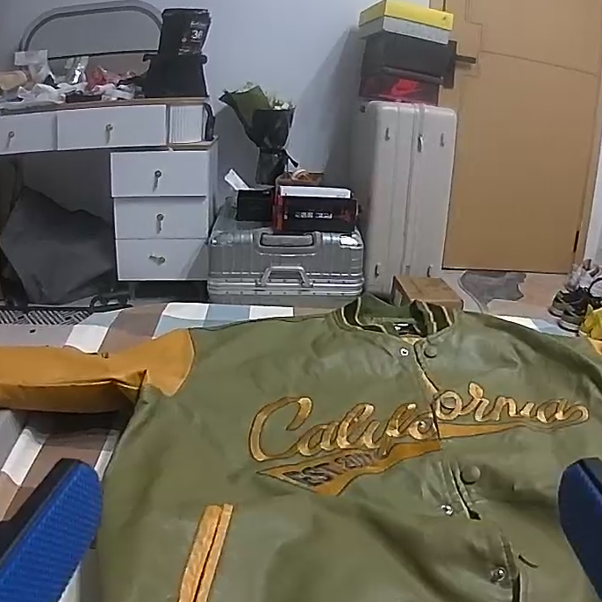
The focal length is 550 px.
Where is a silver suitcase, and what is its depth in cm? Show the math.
Location: (257, 265)
Edges: (208, 253), (363, 257)
Apparent size = sqrt((363 - 208)**2 + (257 - 253)**2) = 155 px
Actual size ~ 44.2 cm
Depth = focal length * actual size / apparent size = 550 * 44.2 / 155 = 156.8 cm
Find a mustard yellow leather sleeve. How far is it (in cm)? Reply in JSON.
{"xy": [67, 380], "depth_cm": 36.6}
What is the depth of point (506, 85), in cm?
199.8
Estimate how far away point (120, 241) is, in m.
1.682
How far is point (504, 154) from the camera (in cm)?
211.5
